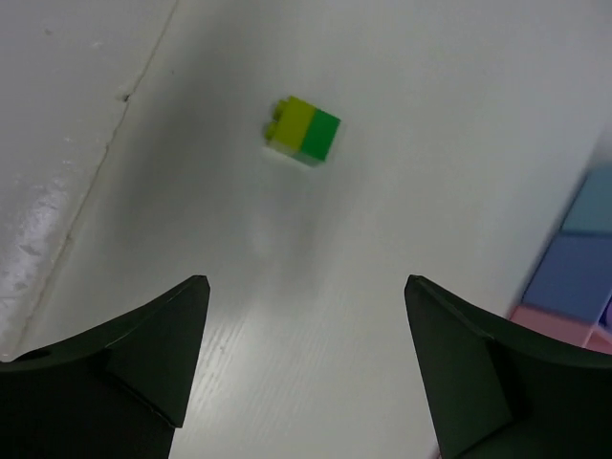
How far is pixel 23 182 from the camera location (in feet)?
0.769

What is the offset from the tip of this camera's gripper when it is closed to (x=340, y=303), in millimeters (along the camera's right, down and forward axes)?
(24, 32, 144)

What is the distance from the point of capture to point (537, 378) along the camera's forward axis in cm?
6.6

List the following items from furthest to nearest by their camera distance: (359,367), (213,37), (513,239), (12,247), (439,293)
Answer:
(513,239) → (359,367) → (213,37) → (12,247) → (439,293)

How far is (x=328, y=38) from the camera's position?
0.926ft

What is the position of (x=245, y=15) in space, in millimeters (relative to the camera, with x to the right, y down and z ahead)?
(-49, -156, 267)

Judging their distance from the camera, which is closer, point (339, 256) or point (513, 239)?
point (339, 256)

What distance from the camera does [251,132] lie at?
27.1cm

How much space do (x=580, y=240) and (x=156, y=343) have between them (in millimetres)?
342

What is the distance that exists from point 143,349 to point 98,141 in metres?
0.200

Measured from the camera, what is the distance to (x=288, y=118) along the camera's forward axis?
24.7cm

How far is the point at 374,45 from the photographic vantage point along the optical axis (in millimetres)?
291

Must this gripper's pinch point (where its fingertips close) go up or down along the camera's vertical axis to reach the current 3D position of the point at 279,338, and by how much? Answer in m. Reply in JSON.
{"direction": "down", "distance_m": 0.057}

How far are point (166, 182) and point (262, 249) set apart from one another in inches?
3.19

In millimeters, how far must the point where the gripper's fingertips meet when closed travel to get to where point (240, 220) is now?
136

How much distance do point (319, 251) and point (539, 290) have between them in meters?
0.196

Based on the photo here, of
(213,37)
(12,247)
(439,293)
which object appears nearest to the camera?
(439,293)

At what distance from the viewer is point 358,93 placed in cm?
29.0

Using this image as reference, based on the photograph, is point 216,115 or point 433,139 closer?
point 216,115

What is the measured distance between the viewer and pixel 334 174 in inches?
11.32

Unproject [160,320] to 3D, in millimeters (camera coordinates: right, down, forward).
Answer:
(-43, 24, 104)

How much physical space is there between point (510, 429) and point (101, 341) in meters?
0.091

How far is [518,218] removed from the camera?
0.331 meters

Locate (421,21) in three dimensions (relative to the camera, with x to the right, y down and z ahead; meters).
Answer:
(0.087, -0.171, 0.300)

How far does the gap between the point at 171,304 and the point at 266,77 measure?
207 mm

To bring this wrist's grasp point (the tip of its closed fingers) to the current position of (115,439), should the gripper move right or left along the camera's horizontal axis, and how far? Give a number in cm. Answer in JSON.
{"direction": "left", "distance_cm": 4.0}

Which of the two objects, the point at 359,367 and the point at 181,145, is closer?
the point at 181,145
